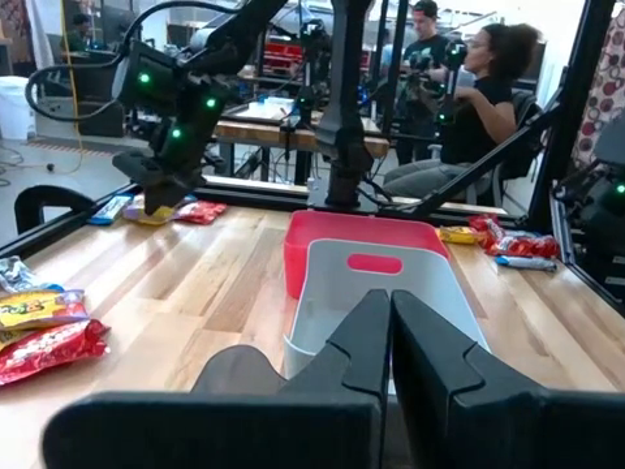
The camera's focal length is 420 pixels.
Operator: Say the crinkled red packet seen at (63, 344) is blown leftward. Does it drift toward the middle or the edge of the image? Return JSON.
Robot: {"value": "the edge"}
Operator: To measure how far the crinkled red packet seen at (63, 344) is from the gripper, holding the tape's zero end at the crinkled red packet seen at (63, 344), which way would the tape run as seen from the camera, right or left? Return JSON.
Robot: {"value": "right"}
